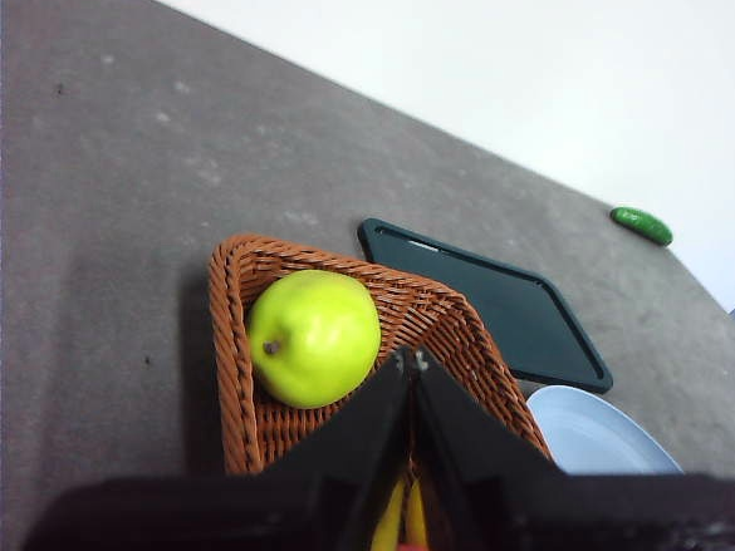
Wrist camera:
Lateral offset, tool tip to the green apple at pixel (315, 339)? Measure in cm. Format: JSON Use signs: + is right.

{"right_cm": -4.8}

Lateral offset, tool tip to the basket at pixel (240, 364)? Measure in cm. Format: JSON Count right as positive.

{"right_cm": -7.7}

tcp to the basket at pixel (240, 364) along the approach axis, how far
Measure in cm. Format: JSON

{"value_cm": 11.6}

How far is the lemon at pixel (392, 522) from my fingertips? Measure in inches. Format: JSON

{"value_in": 1.1}

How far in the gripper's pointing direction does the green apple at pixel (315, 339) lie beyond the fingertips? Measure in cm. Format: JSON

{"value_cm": 14.3}

